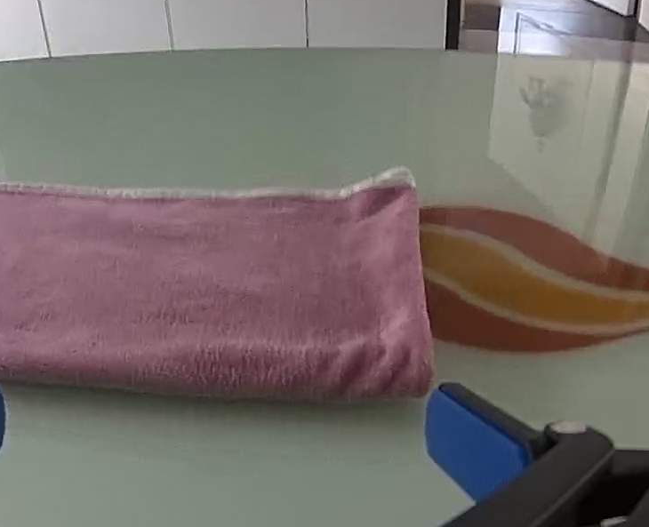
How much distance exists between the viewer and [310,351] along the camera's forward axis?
1.099 feet

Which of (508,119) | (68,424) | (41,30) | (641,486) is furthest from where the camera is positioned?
(41,30)

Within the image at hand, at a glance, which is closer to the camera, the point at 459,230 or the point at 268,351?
the point at 268,351

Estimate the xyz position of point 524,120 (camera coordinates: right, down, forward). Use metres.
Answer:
(0.178, -0.122, 0.553)

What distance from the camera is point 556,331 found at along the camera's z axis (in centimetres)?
35.7

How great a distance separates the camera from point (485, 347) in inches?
13.78

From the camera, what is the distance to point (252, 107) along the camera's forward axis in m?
0.571

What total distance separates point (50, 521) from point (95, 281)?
16.5 centimetres

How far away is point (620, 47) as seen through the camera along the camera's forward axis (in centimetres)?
196.4

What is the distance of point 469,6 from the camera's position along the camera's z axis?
7.287 ft

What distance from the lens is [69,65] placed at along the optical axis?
66.9 cm

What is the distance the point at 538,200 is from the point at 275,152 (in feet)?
0.669

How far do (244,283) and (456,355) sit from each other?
12.9 cm

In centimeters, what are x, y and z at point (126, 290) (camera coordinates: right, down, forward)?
(-11.6, 1.6, 37.9)

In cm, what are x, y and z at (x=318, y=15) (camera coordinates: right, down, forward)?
(-0.2, -64.7, 165.4)

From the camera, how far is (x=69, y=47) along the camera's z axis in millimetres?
1724

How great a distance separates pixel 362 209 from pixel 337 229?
26mm

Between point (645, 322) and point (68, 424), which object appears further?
point (645, 322)

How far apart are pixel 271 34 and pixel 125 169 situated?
4.302ft

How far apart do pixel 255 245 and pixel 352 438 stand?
15.2 centimetres

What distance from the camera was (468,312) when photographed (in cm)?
37.0

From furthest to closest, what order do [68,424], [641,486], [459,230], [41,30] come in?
1. [41,30]
2. [459,230]
3. [68,424]
4. [641,486]

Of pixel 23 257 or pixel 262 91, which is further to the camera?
pixel 262 91
